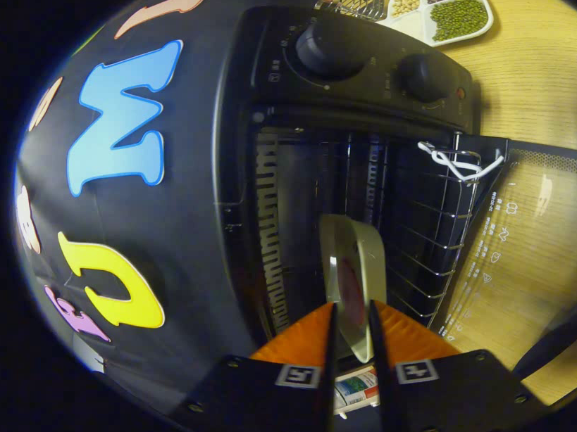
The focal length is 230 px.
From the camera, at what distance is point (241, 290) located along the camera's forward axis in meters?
0.124

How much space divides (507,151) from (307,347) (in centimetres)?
15.8

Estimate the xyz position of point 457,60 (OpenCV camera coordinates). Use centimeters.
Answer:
(13.7, -16.2, 11.1)

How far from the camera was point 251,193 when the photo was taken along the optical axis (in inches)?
4.30

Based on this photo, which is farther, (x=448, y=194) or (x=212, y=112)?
(x=448, y=194)

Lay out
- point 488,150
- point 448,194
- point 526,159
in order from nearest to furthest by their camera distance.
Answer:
point 526,159, point 488,150, point 448,194

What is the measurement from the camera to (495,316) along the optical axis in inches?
4.02

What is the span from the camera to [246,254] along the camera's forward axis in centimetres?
11.8

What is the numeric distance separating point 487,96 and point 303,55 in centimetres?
15.0

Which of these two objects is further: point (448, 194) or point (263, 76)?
point (448, 194)

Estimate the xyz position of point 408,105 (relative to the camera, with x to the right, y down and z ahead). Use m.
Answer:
(0.062, -0.071, 0.098)

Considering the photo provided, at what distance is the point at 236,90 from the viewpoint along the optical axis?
0.282ft

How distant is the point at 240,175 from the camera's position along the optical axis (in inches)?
4.04

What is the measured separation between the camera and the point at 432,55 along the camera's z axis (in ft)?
0.268

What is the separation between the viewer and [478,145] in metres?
0.094

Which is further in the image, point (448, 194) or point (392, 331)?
point (448, 194)

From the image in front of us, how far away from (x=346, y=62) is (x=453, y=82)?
0.244 ft

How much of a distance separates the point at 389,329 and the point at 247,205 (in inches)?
3.90

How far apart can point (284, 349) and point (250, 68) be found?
142 millimetres

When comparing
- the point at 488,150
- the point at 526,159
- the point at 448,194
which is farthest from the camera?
the point at 448,194

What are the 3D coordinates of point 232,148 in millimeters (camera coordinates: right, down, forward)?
(-27, -34, 97)

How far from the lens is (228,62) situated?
0.263 feet

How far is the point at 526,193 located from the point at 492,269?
0.070m
